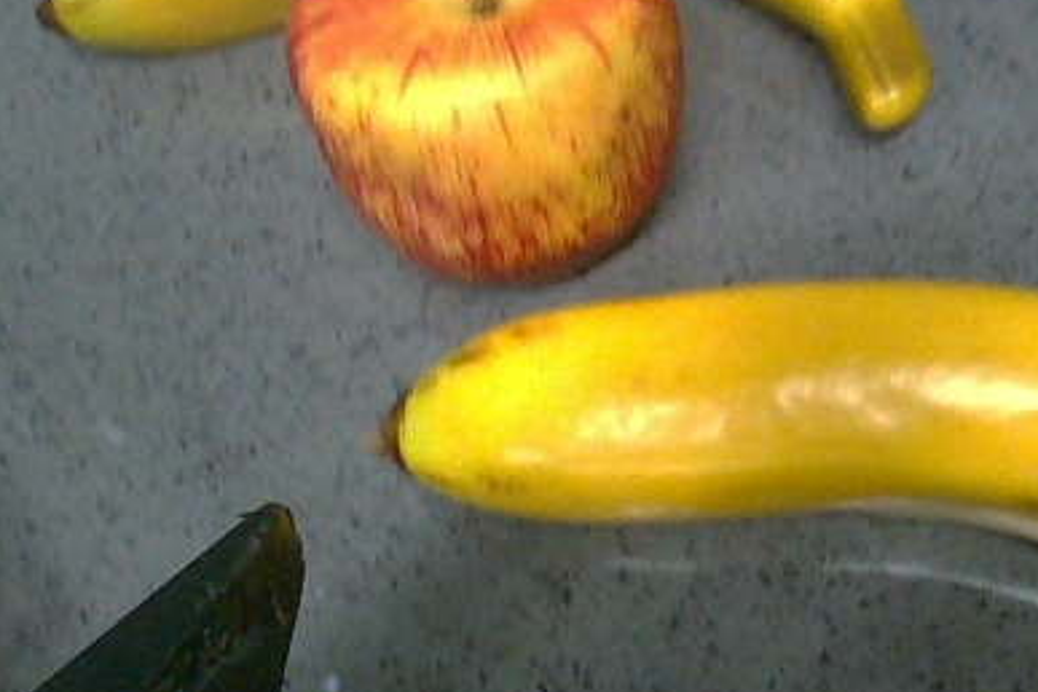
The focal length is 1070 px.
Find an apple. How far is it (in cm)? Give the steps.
Pixel: (481, 28)
Opposite edges: (293, 88), (680, 53)
Span in pixels = √((680 − 293)² + (88 − 53)²) = 389 px
Real span ≈ 6.4 cm
Distance from the camera = focal length × real span / span in pixels = 1070 × 6.4 / 389 = 17.6 cm
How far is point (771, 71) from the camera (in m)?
0.233
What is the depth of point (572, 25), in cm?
16.8
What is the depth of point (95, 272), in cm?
22.5
